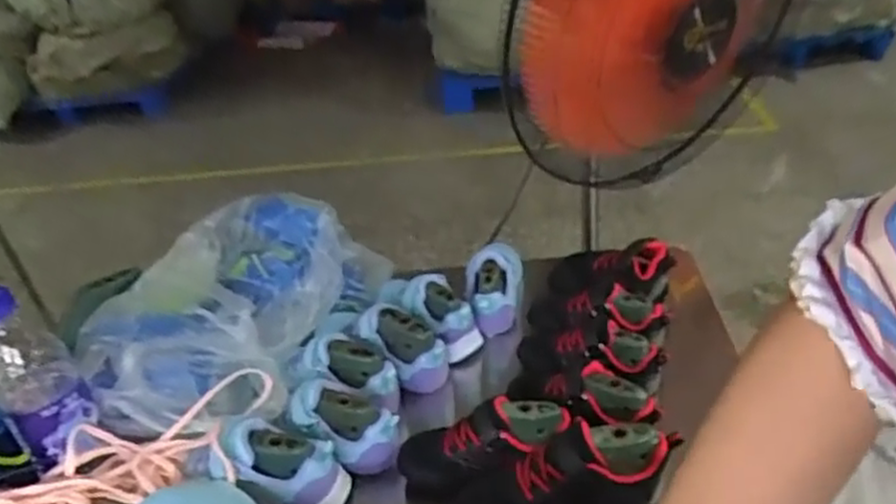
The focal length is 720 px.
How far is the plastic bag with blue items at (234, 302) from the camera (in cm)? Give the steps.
Endpoints: (112, 431), (334, 209)
Real span ≈ 33.3 cm
Span in pixels = √((334 - 112)² + (431 - 209)²) = 314 px
Depth = focal length × real span / span in pixels = 720 × 33.3 / 314 = 76.4 cm
